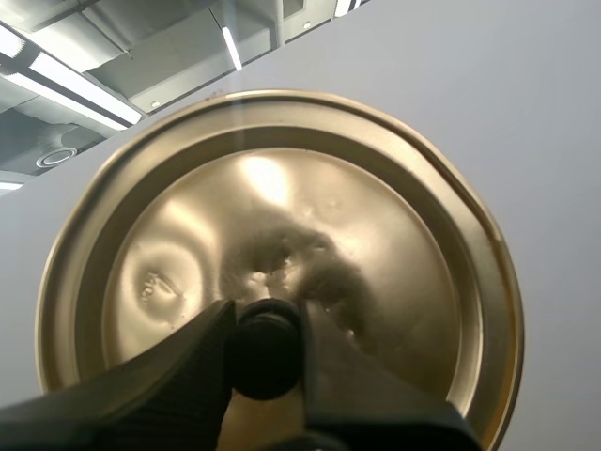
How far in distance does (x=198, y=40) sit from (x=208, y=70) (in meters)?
0.536

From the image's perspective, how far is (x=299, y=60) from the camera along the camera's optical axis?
33.8 cm

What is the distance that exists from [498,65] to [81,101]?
2523 mm

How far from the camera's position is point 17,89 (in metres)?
2.182

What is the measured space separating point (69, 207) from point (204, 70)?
308.3 cm

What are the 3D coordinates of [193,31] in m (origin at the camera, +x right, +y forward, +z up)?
(-0.762, 2.441, 1.293)

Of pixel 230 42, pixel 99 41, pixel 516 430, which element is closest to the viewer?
pixel 516 430

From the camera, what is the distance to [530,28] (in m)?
0.335

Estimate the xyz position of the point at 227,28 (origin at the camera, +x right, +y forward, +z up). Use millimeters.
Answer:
(-572, 2618, 1405)

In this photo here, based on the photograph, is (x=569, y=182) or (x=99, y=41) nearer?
(x=569, y=182)

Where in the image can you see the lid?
[393,244]

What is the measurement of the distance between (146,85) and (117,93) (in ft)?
0.829

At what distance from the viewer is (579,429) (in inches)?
13.31

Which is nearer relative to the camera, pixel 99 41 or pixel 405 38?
pixel 405 38

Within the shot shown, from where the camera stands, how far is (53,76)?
1.915 metres

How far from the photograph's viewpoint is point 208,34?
2557mm

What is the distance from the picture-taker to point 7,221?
1.133 feet

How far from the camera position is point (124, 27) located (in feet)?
6.786
